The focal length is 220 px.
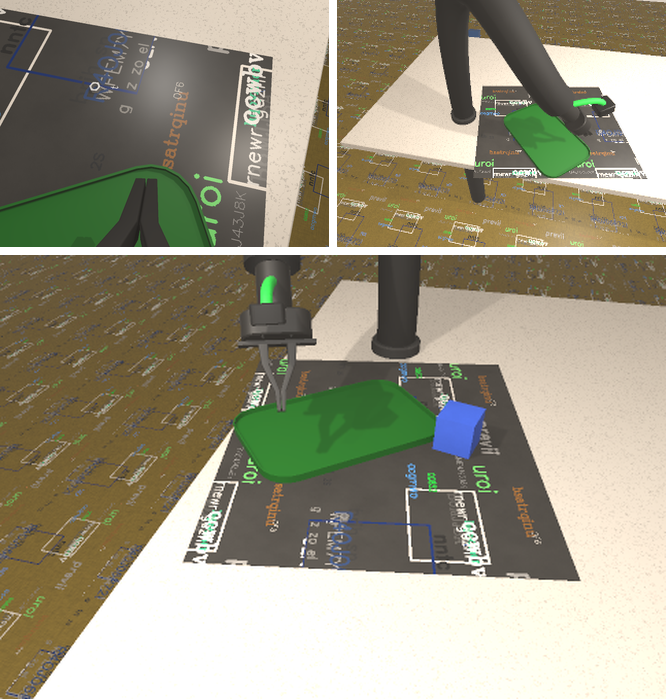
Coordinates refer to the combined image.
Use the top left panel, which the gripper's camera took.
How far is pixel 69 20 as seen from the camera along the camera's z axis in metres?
0.259

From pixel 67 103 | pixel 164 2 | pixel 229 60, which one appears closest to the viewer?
pixel 67 103

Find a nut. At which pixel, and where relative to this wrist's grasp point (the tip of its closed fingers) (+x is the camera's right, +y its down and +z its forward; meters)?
(94, 85), offset (-0.062, -0.067, 0.123)

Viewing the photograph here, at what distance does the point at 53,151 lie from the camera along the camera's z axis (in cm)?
19.9

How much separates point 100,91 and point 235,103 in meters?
0.135

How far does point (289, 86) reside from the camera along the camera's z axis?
22.6 cm

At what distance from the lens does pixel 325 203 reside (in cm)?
88.3

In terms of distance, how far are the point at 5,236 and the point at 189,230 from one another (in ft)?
0.466

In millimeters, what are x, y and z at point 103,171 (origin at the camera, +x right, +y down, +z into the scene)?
(-53, 42, 193)

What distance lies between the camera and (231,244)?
172mm

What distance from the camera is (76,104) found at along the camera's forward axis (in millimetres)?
217

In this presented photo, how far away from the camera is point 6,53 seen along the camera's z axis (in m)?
0.240

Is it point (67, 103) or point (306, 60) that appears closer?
point (67, 103)

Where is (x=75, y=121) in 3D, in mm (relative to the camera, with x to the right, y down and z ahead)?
(-84, -2, 210)

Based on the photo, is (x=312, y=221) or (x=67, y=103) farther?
(x=312, y=221)

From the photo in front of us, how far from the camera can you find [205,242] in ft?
0.557

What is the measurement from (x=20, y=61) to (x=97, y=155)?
0.456 feet

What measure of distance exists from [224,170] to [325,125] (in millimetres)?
1063
